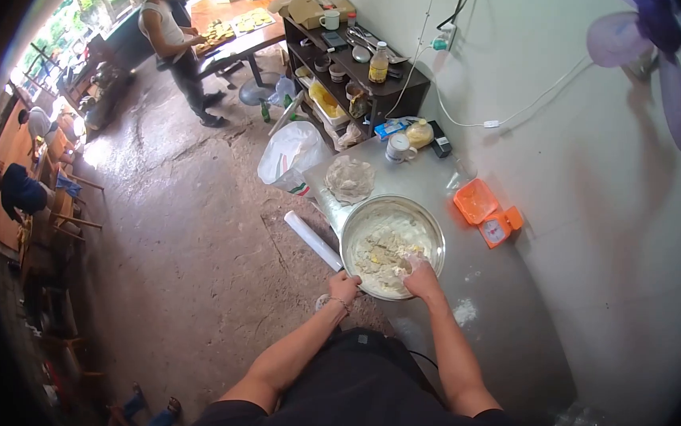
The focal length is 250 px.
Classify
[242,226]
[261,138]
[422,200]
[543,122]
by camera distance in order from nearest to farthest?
[543,122]
[422,200]
[242,226]
[261,138]

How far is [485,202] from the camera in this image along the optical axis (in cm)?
87.9

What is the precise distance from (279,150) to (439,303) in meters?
0.976

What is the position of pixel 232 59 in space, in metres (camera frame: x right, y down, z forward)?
(-0.887, -1.208, 1.528)

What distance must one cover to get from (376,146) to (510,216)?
643mm

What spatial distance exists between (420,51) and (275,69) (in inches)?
72.81

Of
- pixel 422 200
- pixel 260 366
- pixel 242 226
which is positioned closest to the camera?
pixel 260 366

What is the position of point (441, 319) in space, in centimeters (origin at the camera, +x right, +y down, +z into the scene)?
(22.1, 24.2, 47.6)

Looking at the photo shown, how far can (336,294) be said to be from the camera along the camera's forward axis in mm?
565

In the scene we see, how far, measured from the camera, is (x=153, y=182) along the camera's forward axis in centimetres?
179.3

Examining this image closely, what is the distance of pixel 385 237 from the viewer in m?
0.777

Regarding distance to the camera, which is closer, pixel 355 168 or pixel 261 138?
pixel 355 168

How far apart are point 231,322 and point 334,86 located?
1595 millimetres

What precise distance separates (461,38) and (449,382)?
3.104 ft

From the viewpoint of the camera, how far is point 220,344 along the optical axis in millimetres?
1366

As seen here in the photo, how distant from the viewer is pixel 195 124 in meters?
2.092

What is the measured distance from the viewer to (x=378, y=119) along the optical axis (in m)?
0.927

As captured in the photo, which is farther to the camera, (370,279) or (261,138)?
(261,138)

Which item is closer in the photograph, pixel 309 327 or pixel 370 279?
pixel 309 327

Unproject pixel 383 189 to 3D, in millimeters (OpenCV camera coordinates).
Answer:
(163, -87, 907)

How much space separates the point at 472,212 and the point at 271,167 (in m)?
0.925

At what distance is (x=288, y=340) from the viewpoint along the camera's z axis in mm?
460

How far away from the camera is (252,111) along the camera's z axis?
2008 millimetres
